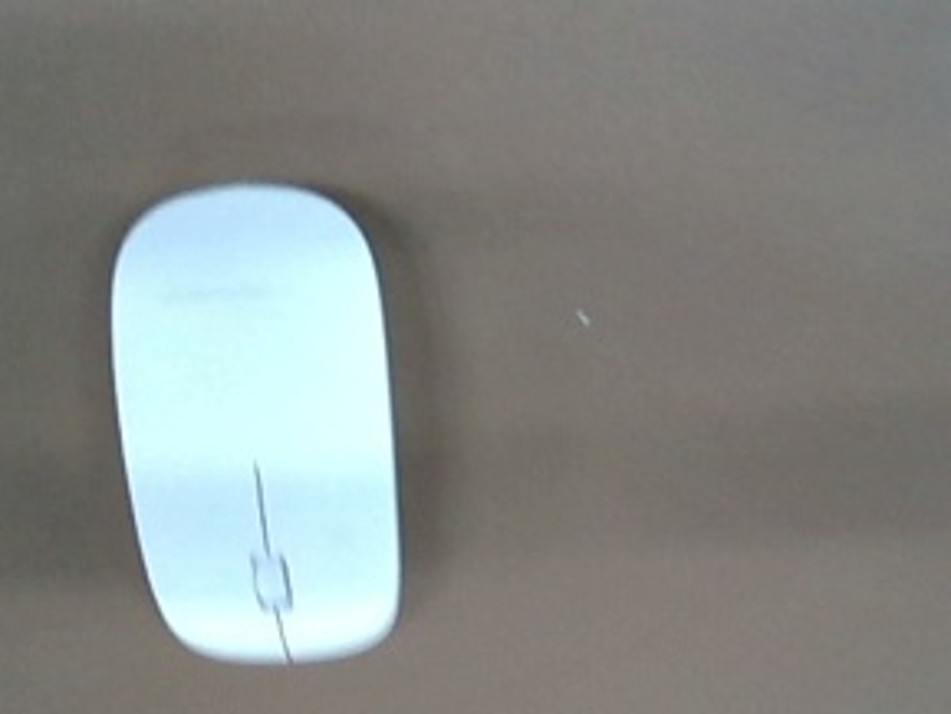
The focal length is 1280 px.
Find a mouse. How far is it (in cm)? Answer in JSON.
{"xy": [264, 422], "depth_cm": 27.4}
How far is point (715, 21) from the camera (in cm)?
26.3
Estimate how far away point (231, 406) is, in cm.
27.2
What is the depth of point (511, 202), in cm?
27.5
